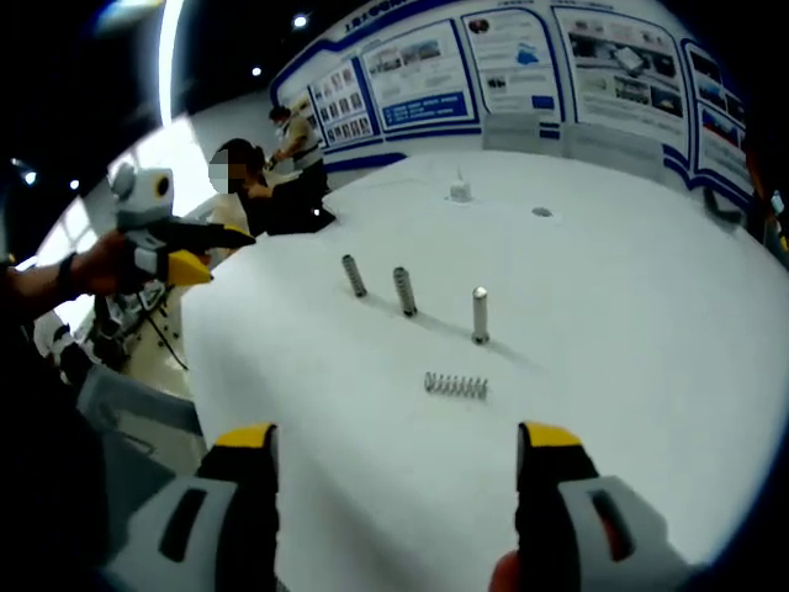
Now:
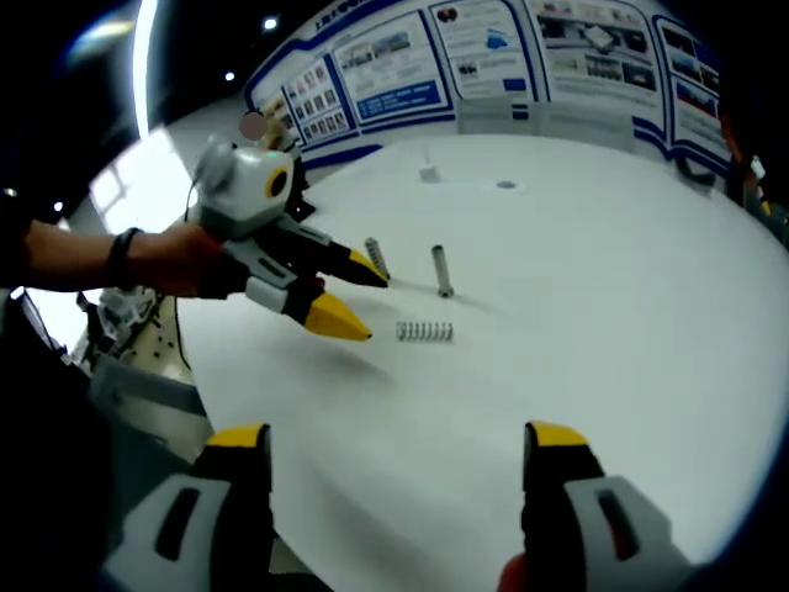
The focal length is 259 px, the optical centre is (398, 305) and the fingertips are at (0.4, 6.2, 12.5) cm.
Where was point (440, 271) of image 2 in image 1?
[479, 318]
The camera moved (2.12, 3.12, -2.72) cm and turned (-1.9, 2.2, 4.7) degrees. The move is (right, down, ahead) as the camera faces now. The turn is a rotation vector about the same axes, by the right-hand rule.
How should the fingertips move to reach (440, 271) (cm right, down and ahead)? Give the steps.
Match in image 1: (479, 318)
Lens distortion: small
Corrected for the turn = (479, 318) rotated by (1.9, -2.2, -4.7) degrees = (469, 303)
Parallax in y = 303 - 271 = 32 px
Pixels from centre = 303 - 305 = -2 px
Depth = (focal length * move down - pixels from centre * move ahead) / parallax = (259 * 3.12 - (-2) * (-2.72)) / 32 = (808.08 - 5.44) / 32 = 802.64 / 32 = 25.1 cm
Right of the camera = (x - centre x) * depth / focal length = (440 - 398) * 25.1 / 259 = 4.1 cm
Down from the camera = (y - centre y) * depth / focal length = (271 - 305) * 25.1 / 259 = -3.3 cm
From the fingertips = (right, down, depth) - fingertips = (4.1, -3.3, 25.1) - (0.4, 6.2, 12.5) = (3.7, -9.5, 12.6) cm
Is that point where the fingertips would close? no
